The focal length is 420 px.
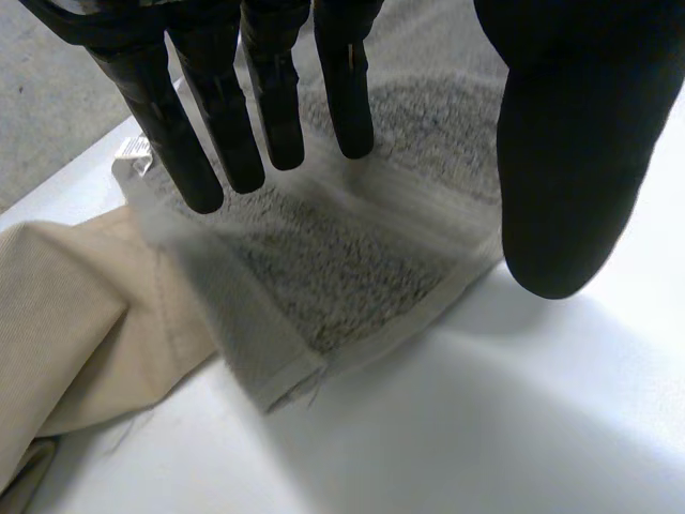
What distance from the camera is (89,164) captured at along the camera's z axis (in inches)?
20.38

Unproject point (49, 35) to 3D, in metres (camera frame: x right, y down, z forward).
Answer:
(-0.385, -0.295, 0.546)

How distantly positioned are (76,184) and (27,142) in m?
0.177

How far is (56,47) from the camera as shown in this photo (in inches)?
21.77

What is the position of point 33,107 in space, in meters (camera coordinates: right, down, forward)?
(-0.414, -0.205, 0.557)

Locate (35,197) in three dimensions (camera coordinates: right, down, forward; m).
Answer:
(-0.395, -0.081, 0.534)

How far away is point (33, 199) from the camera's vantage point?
530mm

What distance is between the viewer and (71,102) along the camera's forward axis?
0.579 m

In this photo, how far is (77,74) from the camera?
22.62 inches

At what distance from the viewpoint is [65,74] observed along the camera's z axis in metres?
0.567

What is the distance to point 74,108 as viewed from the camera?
584 mm

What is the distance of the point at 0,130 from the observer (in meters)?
0.543

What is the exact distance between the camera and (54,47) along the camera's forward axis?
0.551m
